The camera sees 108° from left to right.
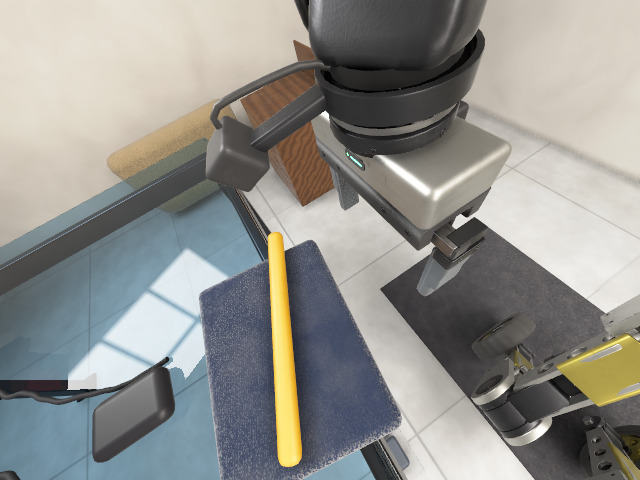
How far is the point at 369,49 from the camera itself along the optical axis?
0.273ft

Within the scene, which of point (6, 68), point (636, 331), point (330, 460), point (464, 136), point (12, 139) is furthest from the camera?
point (12, 139)

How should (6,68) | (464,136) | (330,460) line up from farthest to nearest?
(6,68) → (330,460) → (464,136)

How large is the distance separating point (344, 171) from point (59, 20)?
1.67m

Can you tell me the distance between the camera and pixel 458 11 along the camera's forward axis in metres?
0.07

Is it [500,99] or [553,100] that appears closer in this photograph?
[553,100]

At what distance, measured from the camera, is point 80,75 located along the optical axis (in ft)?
3.73

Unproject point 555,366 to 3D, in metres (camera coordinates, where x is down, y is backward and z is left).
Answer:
(0.232, -0.430, -0.431)

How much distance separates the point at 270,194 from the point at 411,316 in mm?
1093

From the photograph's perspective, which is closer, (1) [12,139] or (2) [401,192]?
(2) [401,192]

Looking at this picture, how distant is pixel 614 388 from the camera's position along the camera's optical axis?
1.195 ft

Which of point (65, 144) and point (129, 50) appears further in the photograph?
point (65, 144)

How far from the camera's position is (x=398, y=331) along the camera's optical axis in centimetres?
97.7

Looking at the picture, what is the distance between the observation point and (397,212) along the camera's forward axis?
0.13 meters

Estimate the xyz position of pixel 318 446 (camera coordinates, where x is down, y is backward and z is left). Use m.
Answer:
(0.228, -0.259, 0.002)

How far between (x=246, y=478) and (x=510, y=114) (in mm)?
1926

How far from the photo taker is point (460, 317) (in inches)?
37.42

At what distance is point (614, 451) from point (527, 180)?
1.11 m

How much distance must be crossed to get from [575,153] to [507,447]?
1412 mm

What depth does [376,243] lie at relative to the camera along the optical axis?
1202 millimetres

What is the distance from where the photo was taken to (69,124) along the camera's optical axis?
123.3 cm

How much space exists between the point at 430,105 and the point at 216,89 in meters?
1.77

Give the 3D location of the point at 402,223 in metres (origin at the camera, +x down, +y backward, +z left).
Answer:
(-0.009, -0.131, -0.046)
